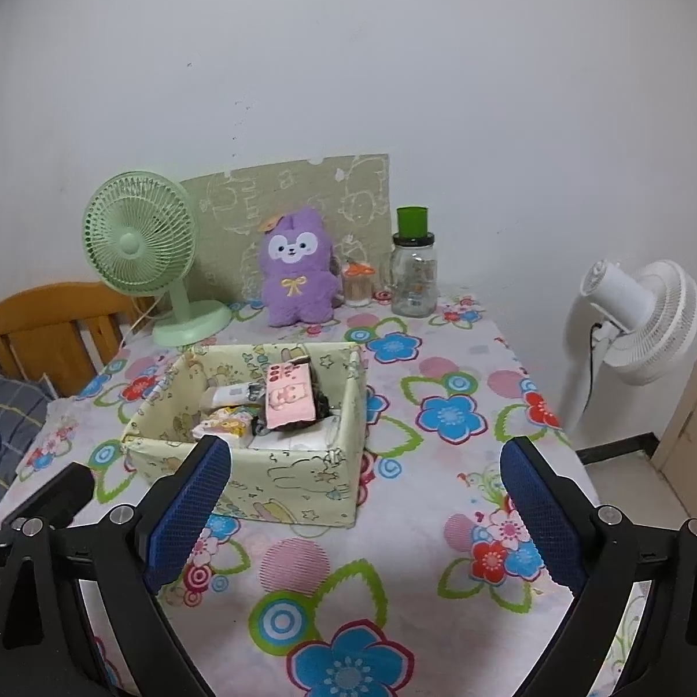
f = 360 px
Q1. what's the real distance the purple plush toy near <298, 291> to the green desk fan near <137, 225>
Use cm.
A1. 29.1

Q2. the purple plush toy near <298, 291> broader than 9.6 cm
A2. Yes

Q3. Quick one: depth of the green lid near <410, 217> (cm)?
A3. 54.0

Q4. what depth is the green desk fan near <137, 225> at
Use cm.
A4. 43.6

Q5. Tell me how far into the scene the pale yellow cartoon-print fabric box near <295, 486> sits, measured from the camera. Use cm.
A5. 24.0

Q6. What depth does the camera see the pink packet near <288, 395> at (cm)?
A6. 28.5

